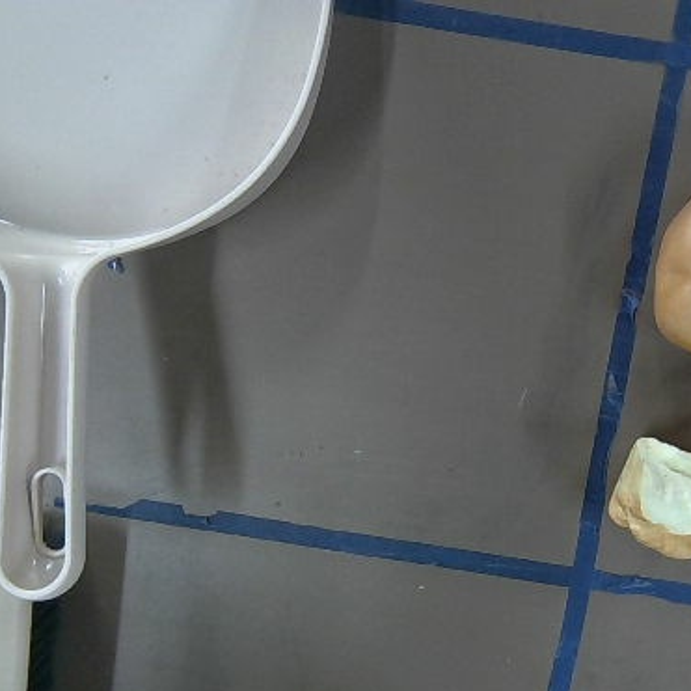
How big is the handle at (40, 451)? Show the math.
True size ≈ 12.3 cm
Edge pixels: (39, 598), (43, 263)
Size in pixels = √((43 - 39)² + (598 - 263)²) = 335 px
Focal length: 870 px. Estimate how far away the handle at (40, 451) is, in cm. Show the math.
Depth = focal length × true size / size in pixels = 870 × 12.3 / 335 = 31.9 cm
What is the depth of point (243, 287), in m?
0.390
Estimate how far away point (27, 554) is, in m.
0.317
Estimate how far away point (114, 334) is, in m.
0.393
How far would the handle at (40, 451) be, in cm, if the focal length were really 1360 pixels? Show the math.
Depth = focal length × true size / size in pixels = 1360 × 12.3 / 335 = 49.9 cm
